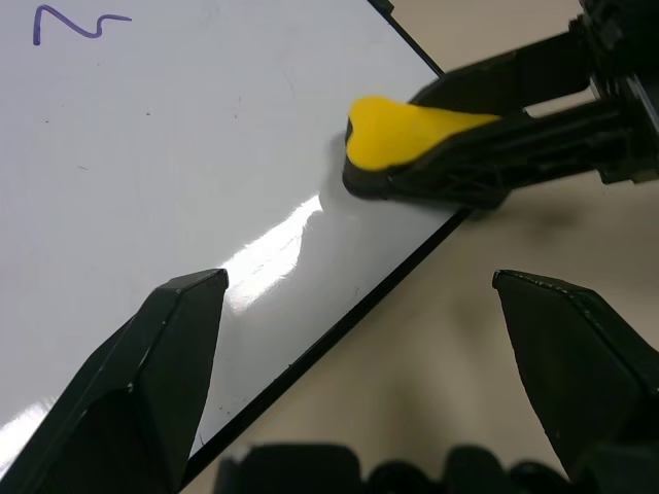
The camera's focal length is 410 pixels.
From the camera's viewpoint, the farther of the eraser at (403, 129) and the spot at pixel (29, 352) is the eraser at (403, 129).
